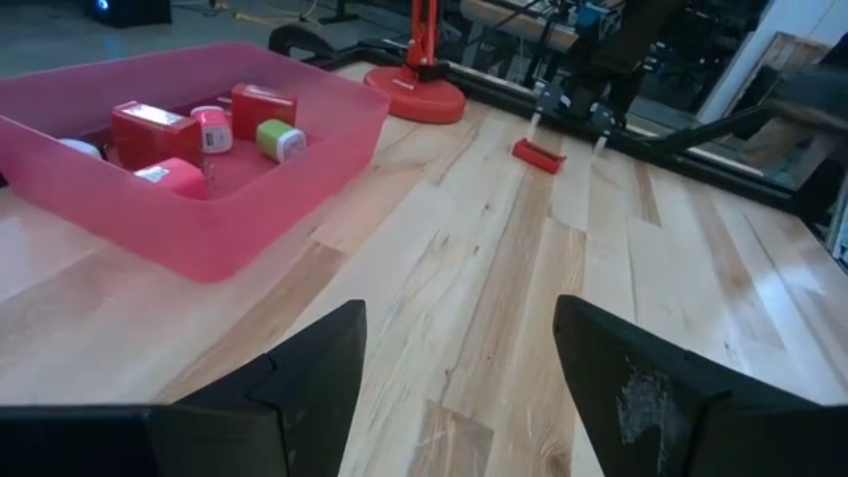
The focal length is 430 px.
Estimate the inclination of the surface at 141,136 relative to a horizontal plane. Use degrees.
87
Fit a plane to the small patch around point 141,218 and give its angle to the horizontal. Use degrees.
85
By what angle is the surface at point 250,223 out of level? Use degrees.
85
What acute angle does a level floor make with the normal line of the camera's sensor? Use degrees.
36
